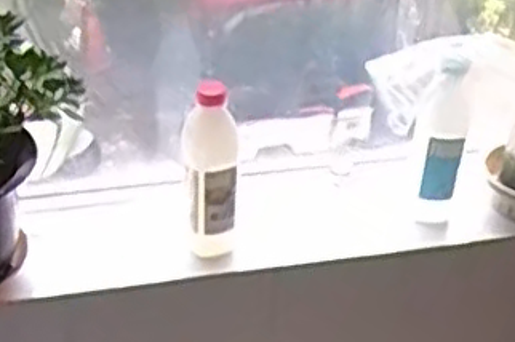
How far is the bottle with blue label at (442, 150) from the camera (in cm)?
127.6
